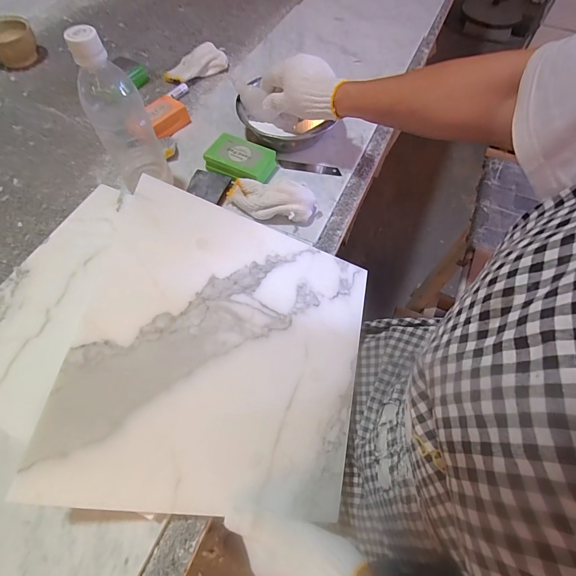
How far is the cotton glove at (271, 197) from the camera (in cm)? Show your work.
Opposite edges: (227, 196), (316, 201)
True span ≈ 12.4 cm
Span in the image = √((316 - 227)² + (201 - 196)²) = 89 px
Focal length ≈ 330 px
Distance from the camera = focal length × true span / span in the image = 330 × 12.4 / 89 = 46.0 cm
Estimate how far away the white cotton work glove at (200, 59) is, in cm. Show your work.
Opposite edges: (164, 77), (225, 53)
True span ≈ 12.8 cm
Span in the image = √((225 - 164)² + (77 - 53)²) = 66 px
Distance from the camera = focal length × true span / span in the image = 330 × 12.8 / 66 = 64.0 cm
